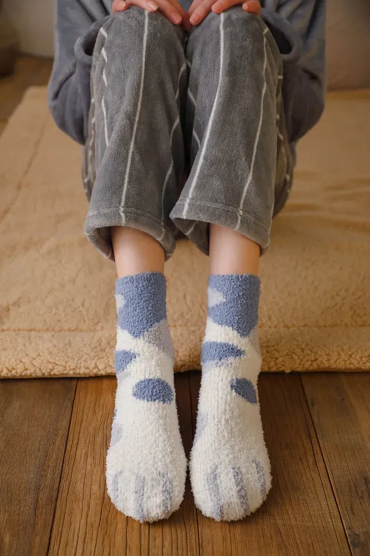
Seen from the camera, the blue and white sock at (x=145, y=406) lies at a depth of 93.8 centimeters.
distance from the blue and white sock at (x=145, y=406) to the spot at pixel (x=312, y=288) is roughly 44.1 centimeters
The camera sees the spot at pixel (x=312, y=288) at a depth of 126.6 centimeters.
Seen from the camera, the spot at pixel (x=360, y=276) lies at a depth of 128.5 centimeters.
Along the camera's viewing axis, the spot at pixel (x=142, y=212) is 96.5 centimeters out.
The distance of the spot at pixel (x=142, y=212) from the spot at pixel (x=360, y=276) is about 47.9 centimeters.
